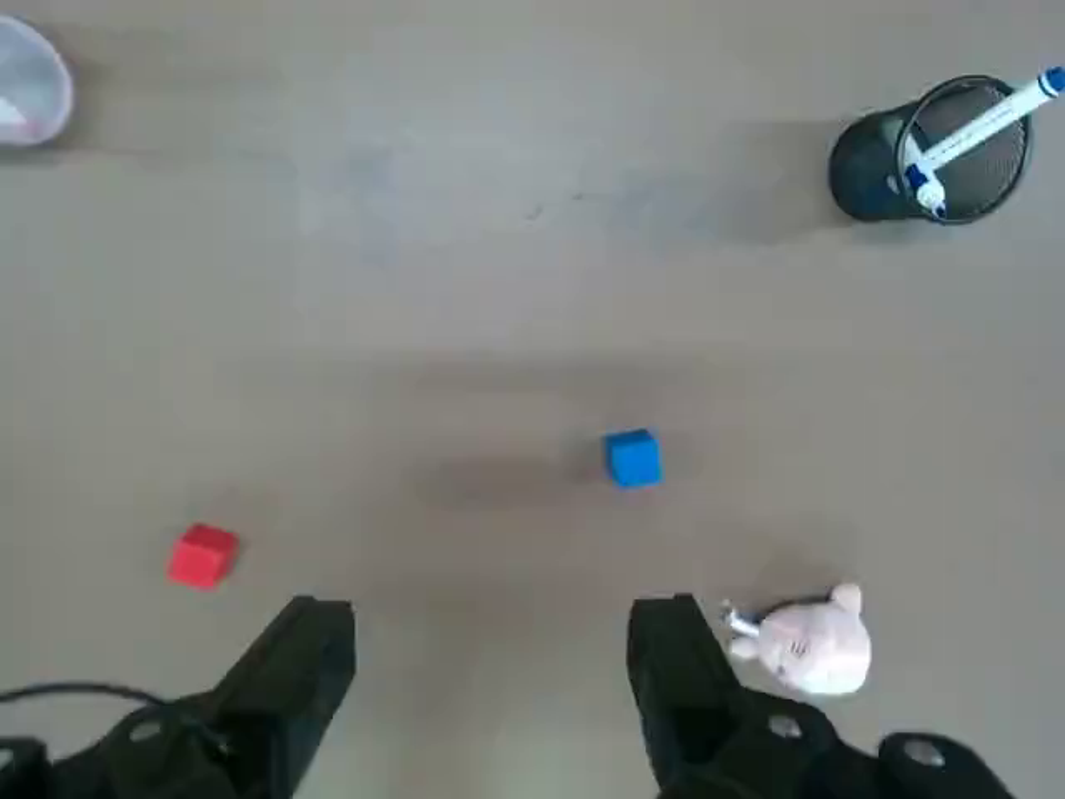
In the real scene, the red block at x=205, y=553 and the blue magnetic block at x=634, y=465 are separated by 34.1 centimetres, point to point.
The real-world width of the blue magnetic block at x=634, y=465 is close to 4.1 centimetres.
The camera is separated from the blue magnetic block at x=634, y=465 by 50.7 centimetres.
